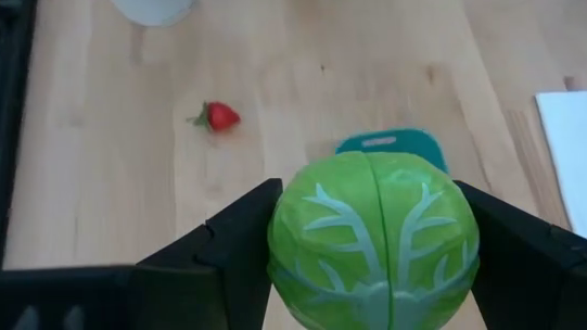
(1) quick one: does the strawberry located at (218, 117) move right or left to get to the green ball?
Solution: right
(2) Is the green ball down or up from the strawberry located at (218, 117) as it appears in the image?
Solution: down
(3) i'm wondering: would 52cm forward leave the fingertips short of the strawberry located at (218, 117)?
Solution: Nope
(4) Imagine the robot picked up the green ball and placed it at the strawberry located at (218, 117). Would it have moved the object closer to the camera or farther from the camera?
Solution: farther
